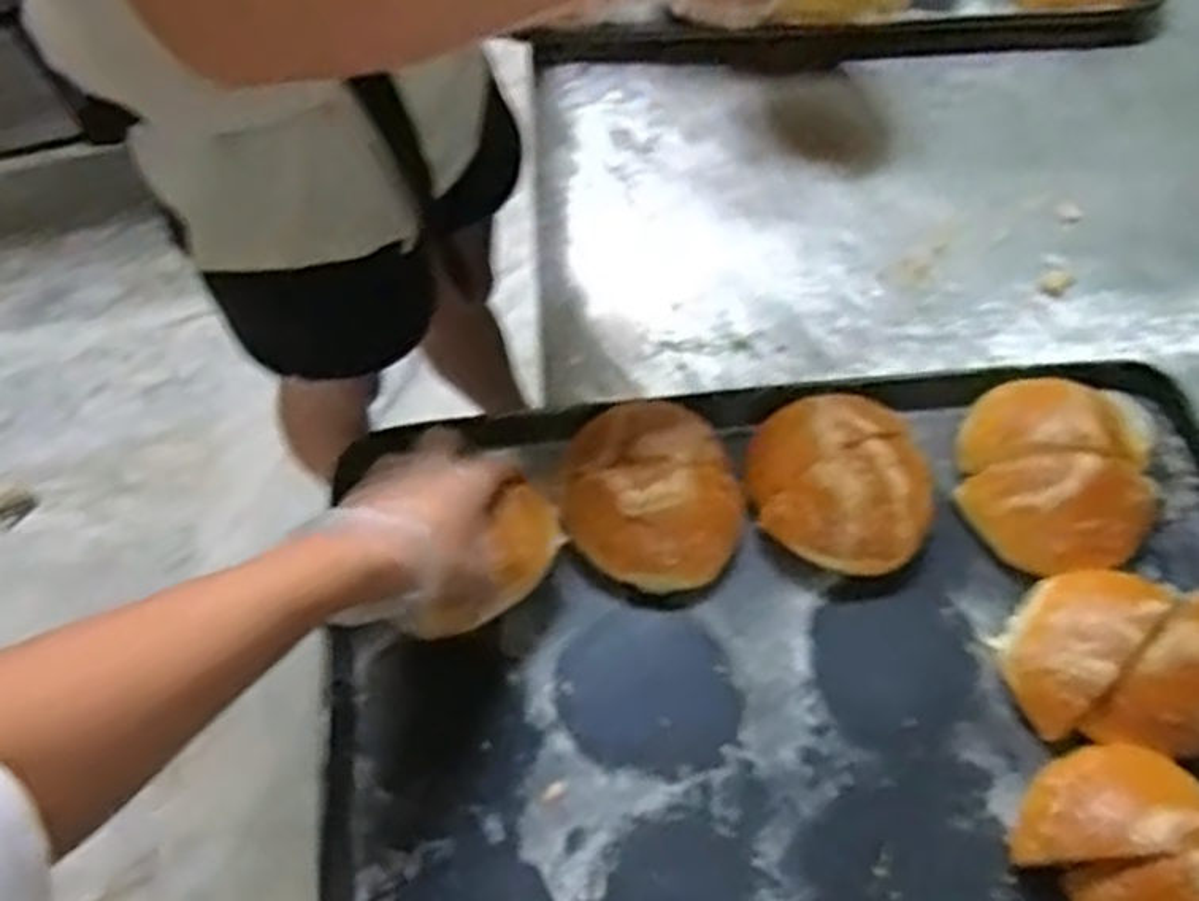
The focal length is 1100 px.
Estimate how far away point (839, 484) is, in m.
0.692
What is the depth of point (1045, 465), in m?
0.706
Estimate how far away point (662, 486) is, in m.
0.695
